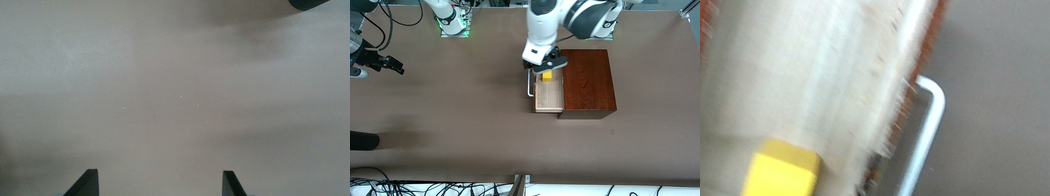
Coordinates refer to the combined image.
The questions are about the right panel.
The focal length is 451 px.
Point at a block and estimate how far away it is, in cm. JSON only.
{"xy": [780, 182], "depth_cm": 35.2}
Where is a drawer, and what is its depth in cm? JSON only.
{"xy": [802, 50], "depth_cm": 38.7}
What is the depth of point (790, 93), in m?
0.392
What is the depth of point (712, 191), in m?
0.407
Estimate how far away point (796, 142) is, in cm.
39.8
